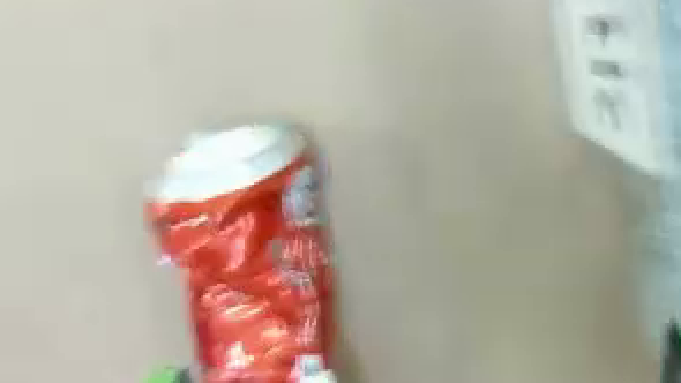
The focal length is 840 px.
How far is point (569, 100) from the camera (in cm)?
26.9
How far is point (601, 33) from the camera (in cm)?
22.9
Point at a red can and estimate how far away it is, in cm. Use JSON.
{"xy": [234, 208], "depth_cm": 24.3}
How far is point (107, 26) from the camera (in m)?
0.284
